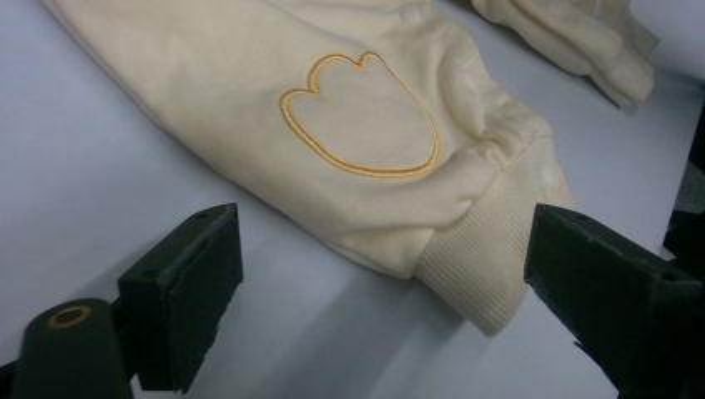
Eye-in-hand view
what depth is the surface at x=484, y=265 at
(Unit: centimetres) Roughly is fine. 12 centimetres, roughly.
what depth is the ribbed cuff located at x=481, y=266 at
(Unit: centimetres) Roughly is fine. 12 centimetres, roughly.
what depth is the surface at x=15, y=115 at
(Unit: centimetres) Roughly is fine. 11 centimetres, roughly.
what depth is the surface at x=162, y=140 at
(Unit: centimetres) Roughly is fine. 12 centimetres, roughly.
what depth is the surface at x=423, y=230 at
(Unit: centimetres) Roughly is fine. 11 centimetres, roughly.
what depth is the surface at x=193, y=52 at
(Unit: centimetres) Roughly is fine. 13 centimetres, roughly.
